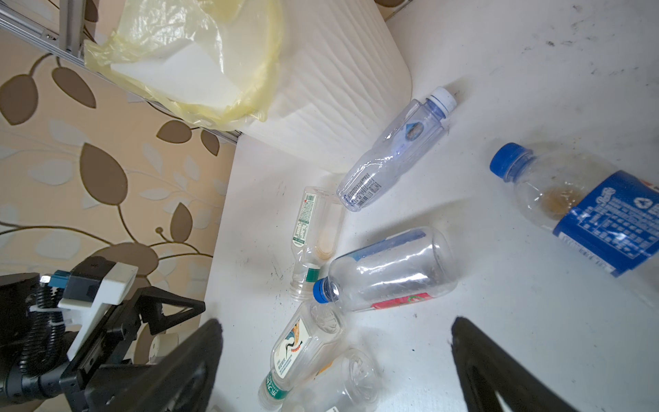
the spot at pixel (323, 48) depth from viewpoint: 226 millimetres.
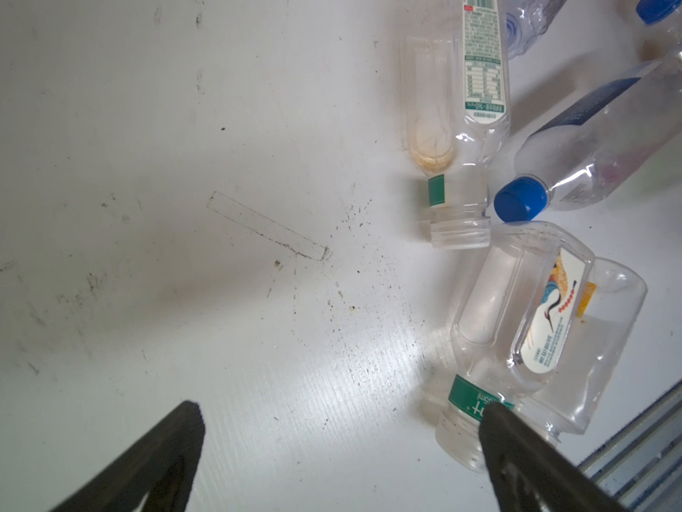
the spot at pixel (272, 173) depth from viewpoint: 198 millimetres.
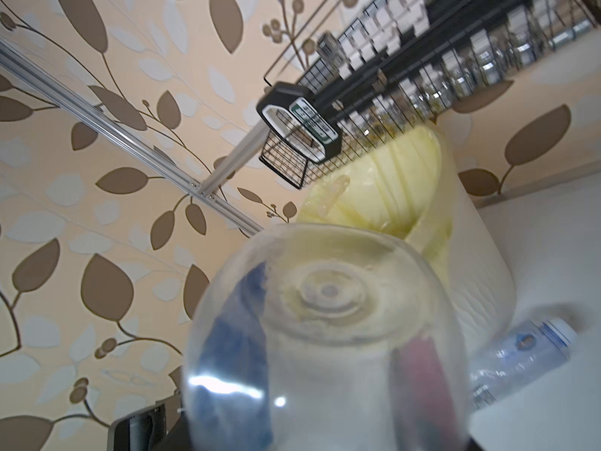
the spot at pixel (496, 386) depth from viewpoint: 347 millimetres.
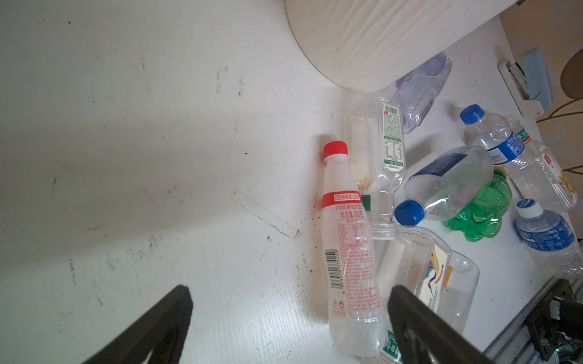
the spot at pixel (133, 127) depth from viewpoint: 192 millimetres.
